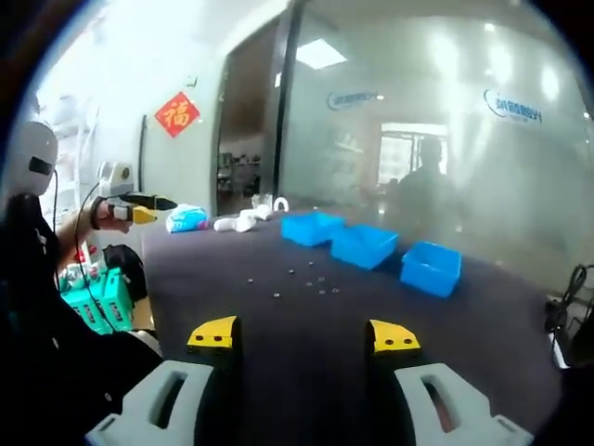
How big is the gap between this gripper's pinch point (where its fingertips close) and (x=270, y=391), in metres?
0.102

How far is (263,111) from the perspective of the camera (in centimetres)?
110.2

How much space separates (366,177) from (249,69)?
135.1cm

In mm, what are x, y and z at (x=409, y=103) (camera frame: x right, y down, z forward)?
(352, -431, 509)

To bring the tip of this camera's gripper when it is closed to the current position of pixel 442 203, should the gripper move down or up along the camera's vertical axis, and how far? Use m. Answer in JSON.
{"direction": "up", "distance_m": 0.135}

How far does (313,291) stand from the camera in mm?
309

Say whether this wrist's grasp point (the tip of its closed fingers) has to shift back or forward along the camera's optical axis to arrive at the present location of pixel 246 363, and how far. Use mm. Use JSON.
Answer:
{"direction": "forward", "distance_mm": 31}

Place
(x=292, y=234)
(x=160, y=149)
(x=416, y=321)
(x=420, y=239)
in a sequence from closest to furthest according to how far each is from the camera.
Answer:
1. (x=416, y=321)
2. (x=292, y=234)
3. (x=420, y=239)
4. (x=160, y=149)

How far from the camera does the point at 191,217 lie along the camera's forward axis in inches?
21.50

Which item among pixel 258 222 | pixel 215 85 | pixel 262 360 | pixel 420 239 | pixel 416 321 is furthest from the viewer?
pixel 215 85

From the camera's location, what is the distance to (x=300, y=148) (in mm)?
877

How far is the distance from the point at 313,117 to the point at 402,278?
76.9cm

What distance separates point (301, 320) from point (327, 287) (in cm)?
9.5

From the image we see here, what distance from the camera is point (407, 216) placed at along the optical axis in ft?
2.003

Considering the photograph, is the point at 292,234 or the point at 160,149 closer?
the point at 292,234

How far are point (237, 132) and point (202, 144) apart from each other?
1.259 feet

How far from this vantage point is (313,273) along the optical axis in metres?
0.366

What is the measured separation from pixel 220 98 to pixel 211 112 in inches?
6.62

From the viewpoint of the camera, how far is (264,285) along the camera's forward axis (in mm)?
313

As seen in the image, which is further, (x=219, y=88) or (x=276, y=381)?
(x=219, y=88)

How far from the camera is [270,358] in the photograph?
17.1 cm

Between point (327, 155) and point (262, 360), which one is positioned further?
point (327, 155)

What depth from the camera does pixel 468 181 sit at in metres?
0.443

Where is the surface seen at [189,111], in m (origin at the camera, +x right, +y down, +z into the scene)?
(-1.021, -1.016, 1.261)

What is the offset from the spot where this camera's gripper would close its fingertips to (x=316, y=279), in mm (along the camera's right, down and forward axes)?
(4, 35, 219)

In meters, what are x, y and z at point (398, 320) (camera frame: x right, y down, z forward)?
(0.129, 0.129, 0.236)

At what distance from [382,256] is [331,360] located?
0.301m
